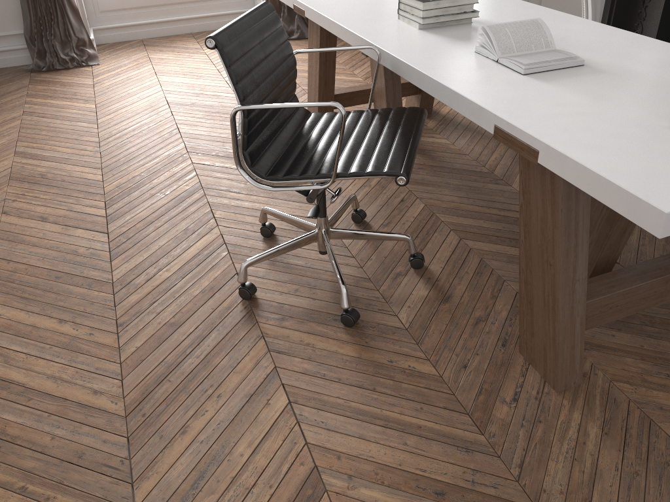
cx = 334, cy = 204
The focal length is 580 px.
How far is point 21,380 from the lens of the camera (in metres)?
1.76

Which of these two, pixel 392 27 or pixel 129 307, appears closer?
pixel 129 307

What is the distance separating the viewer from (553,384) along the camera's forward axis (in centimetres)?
165

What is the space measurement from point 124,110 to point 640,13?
3.16m

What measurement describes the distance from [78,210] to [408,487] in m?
1.93

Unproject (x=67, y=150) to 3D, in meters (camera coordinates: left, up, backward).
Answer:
(1.48, 0.30, -3.19)

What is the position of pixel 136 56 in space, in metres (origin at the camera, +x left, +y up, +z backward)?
(1.63, 1.21, -4.74)

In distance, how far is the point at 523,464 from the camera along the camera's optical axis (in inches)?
59.4

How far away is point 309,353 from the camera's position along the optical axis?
5.96 feet

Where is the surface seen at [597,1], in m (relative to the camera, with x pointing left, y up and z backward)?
(-1.53, 1.18, -3.37)

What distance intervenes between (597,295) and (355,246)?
0.93 metres

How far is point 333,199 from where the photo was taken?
1790 mm

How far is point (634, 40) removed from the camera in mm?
2027

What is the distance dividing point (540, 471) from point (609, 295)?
55 cm

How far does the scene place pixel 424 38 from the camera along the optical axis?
2140 millimetres

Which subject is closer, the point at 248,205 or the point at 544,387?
the point at 544,387

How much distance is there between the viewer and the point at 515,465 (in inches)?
57.4

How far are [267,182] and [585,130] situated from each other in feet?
2.95

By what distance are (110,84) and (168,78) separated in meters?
0.40

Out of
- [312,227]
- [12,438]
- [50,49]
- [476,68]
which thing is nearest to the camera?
[12,438]

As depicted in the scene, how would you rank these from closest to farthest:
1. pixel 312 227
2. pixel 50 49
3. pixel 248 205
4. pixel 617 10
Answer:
1. pixel 312 227
2. pixel 248 205
3. pixel 617 10
4. pixel 50 49

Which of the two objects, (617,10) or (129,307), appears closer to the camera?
(129,307)

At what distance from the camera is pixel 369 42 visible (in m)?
2.14
